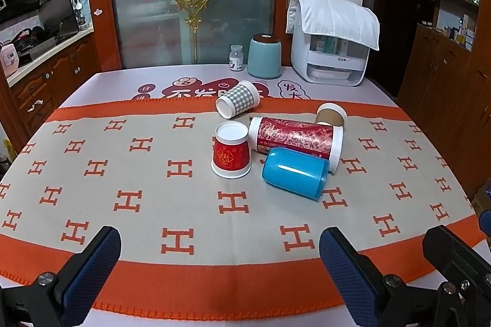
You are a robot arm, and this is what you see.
1. If the teal canister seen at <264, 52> were picked up and set down right beside the tall red patterned cup seen at <232, 154>, would it have moved mostly toward the camera or away from the camera?
toward the camera
2. Adding atmospheric haze in post, where far objects fade toward gray, which of the blue plastic cup seen at <294, 171> or the teal canister would fade more toward gray?
the teal canister
3. A scanner reads this picture one horizontal line at a time, beginning with the top line. Which of the teal canister or the tall red patterned cup seen at <232, 154> does it reach first?
the teal canister
4. If you pan a magnifier downward starting at the photo's top edge, which of the blue plastic cup seen at <294, 171> or the teal canister does it pass over first?
the teal canister
